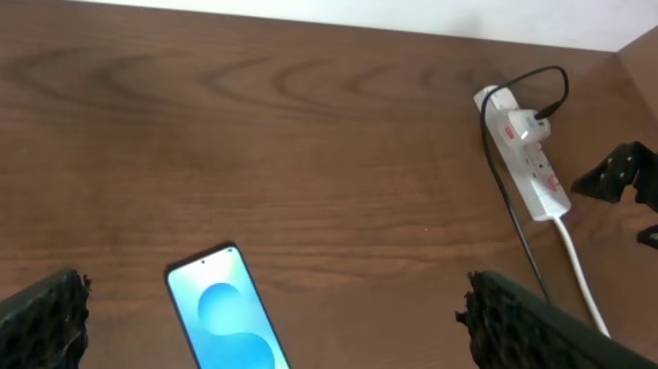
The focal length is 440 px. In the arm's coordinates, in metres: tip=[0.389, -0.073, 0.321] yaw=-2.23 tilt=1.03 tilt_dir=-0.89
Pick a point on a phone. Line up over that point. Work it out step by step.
Phone: at (228, 330)
Where the gripper would land: (131, 367)
Offset right in the picture ≈ 0.079 m
Offset up in the picture ≈ 0.032 m
Picture right, in the arm's axes = (cos(yaw), sin(yaw)) = (cos(-2.23), sin(-2.23)) = (-0.612, -0.790)
Picture up, in the arm's axes = (-sin(yaw), cos(yaw)) = (0.790, -0.612)
Move = offset right * picture right + offset up * picture up = 0.079 * (-0.612, -0.790) + 0.032 * (0.790, -0.612) = (-0.023, -0.082) m
Goal = tip + move = (0.389, -0.073) + (-0.023, -0.082) = (0.366, -0.155) m
Distance to move = sqrt((-0.023)^2 + (-0.082)^2) = 0.085 m
Lined up to begin with (within 0.02 m)? 0.085 >= 0.02, so no
